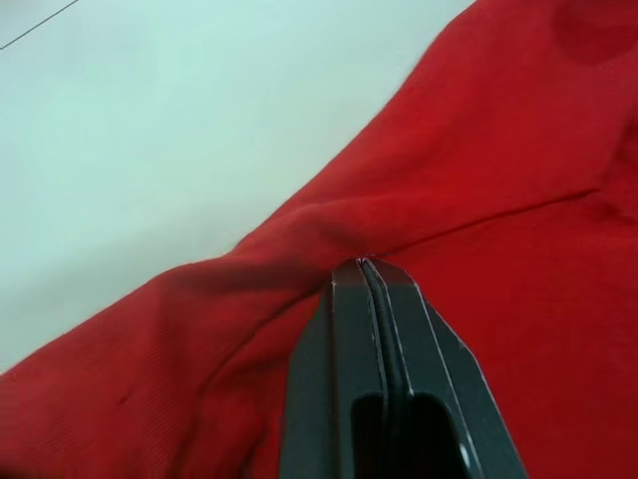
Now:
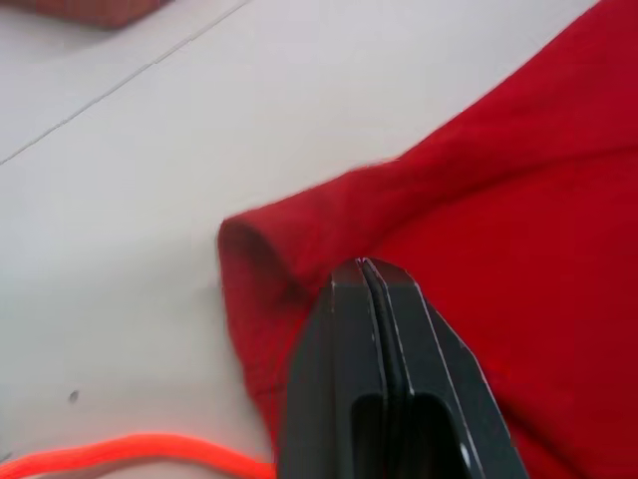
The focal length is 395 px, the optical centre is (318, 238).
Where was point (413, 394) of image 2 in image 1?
on the gripper
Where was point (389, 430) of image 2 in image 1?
on the gripper
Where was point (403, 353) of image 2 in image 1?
on the gripper
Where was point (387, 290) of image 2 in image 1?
on the gripper
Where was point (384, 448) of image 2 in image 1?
on the gripper
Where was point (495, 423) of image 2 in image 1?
on the gripper
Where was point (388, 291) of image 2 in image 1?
on the gripper
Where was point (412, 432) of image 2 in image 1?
on the gripper
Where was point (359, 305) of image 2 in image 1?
on the gripper
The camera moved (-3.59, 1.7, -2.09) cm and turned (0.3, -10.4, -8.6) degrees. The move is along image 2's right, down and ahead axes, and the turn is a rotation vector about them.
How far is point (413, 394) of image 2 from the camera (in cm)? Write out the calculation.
Match in image 1: it moves with the camera, so can't triangulate
Estimated depth ≈ 5.5 cm
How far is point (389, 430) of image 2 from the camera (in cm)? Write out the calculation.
Match in image 1: it moves with the camera, so can't triangulate
Estimated depth ≈ 5.8 cm
